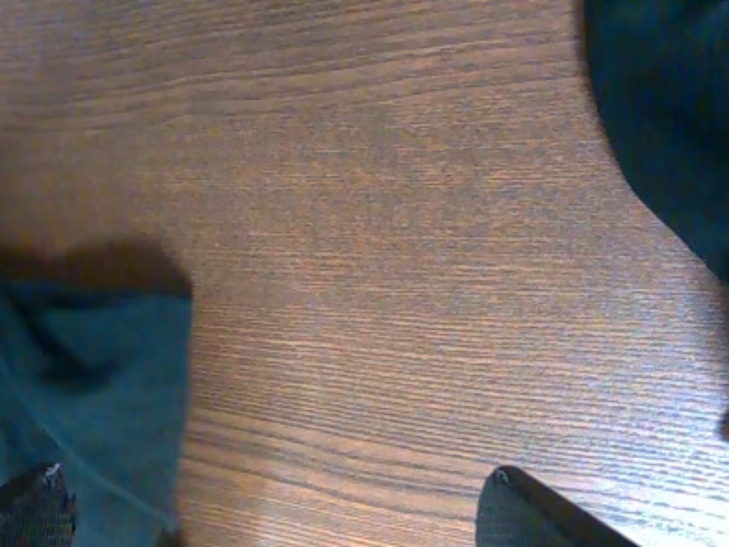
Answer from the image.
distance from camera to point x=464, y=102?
about 0.233 metres
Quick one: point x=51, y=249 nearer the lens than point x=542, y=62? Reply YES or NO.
NO
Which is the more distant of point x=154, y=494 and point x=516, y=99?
point x=154, y=494
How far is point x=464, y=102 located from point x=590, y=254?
about 0.071 metres
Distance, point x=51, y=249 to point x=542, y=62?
about 0.246 metres
